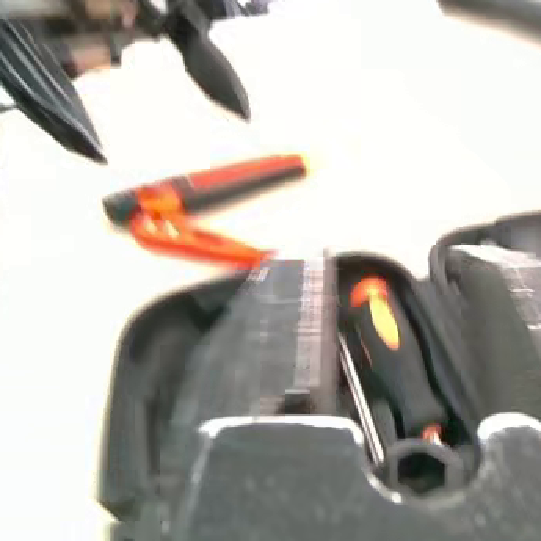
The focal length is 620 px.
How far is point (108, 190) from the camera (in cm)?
44.0
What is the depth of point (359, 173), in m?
0.447
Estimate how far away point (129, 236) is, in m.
0.395
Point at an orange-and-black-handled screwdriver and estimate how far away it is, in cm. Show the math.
Location: (383, 331)
Opposite edges: (372, 374), (420, 351)
Apparent span = sqrt((420 - 372)^2 + (374 - 351)^2) = 53 px
True span ≈ 2.3 cm
Depth = focal length * true span / apparent span = 620 * 2.3 / 53 = 26.9 cm
